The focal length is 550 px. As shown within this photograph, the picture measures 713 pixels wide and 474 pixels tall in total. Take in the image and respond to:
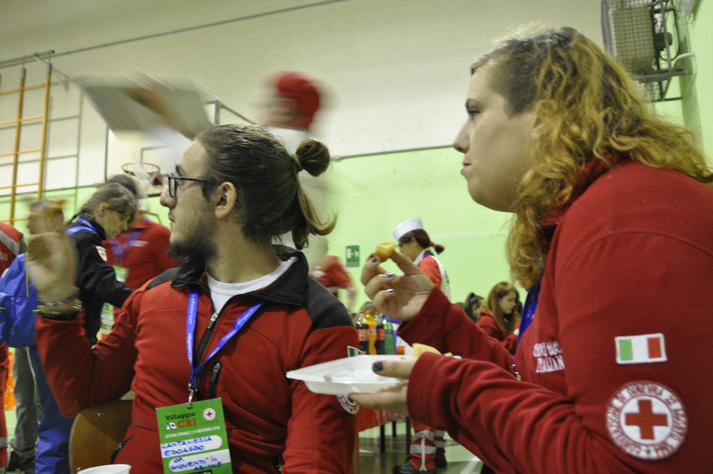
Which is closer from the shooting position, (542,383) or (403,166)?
(542,383)

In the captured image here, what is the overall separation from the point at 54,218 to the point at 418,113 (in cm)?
613

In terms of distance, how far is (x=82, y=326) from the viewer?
146cm

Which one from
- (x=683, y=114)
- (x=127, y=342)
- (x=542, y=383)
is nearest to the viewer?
(x=542, y=383)

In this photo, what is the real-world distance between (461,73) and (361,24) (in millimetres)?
1567

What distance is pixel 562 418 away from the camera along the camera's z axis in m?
0.70

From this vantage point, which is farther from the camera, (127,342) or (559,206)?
(127,342)

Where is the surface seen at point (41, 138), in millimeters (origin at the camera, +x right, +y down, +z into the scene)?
(-3899, -1224, 6868)

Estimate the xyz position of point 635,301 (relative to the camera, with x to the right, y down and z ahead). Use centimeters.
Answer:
(32, 7, 63)

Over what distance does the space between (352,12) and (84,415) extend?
22.9 feet

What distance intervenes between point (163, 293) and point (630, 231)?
1.18 metres

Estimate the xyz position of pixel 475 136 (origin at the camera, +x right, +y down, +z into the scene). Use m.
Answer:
(0.22, -0.19, 1.02)

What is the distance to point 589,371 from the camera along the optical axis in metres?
0.66

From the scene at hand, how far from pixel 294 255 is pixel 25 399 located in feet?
10.7

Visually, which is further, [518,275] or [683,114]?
[683,114]

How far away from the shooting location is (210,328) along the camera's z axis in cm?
136

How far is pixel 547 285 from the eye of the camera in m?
0.82

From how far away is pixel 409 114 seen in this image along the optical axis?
7126mm

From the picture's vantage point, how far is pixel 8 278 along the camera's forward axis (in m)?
3.00

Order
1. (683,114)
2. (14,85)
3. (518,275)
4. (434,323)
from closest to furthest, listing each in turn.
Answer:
(518,275) < (434,323) < (683,114) < (14,85)

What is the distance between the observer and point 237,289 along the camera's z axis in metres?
1.43

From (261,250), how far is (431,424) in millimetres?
855

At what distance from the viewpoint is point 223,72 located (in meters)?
7.81
